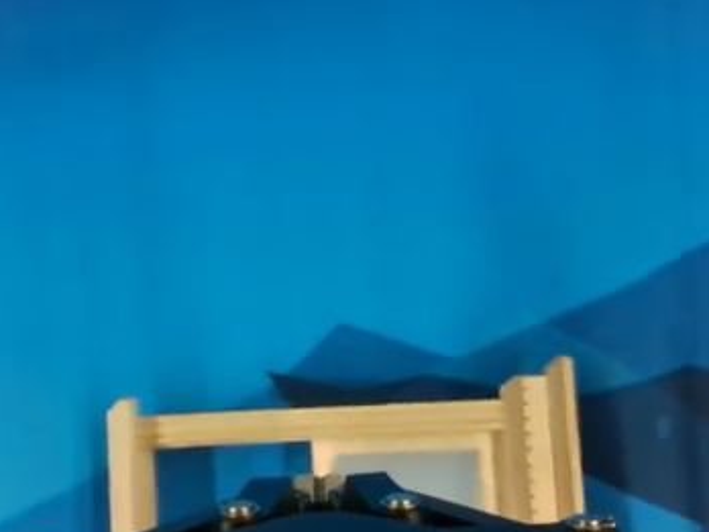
Work out how far point column 233, row 290 is from the camera's viewpoint.
Answer:
Looks like 30.7 cm.
I'd like the distance from the camera to point column 400, row 137.
Answer:
Maybe 30.9 cm.
Depth estimate for point column 312, row 341, please.
Answer:
Close to 30.8 cm.
